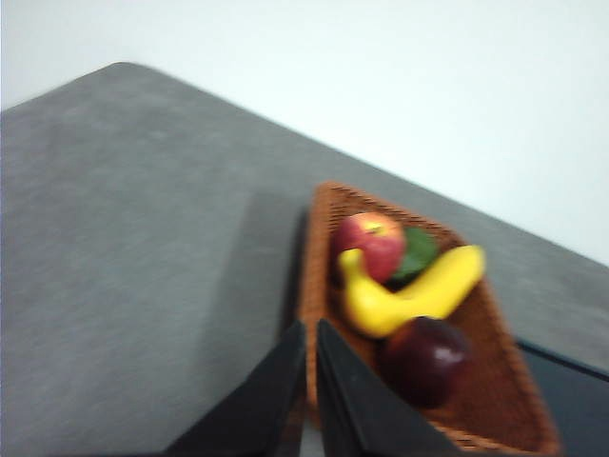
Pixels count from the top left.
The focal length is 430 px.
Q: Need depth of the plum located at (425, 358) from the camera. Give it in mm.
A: 312
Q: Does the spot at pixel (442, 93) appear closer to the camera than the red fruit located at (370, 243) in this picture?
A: no
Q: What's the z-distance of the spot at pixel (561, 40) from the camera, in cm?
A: 65.5
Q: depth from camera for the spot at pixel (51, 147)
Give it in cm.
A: 42.1
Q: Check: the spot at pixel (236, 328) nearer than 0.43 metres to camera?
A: yes
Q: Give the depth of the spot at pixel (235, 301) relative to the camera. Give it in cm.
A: 36.1
